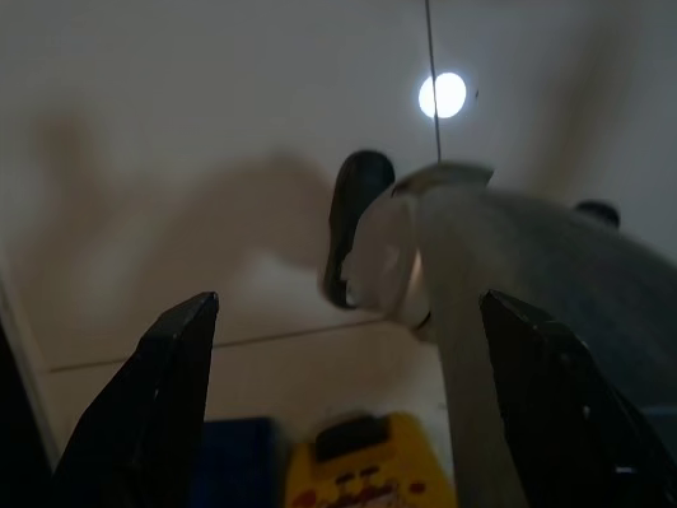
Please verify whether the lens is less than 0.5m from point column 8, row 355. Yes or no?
No

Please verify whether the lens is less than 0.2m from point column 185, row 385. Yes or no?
Yes

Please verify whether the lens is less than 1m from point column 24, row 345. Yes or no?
Yes

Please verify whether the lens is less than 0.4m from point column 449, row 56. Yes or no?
No

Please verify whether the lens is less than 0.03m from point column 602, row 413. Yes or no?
No

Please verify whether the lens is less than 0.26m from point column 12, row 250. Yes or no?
No

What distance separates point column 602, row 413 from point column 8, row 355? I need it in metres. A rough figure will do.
0.71m

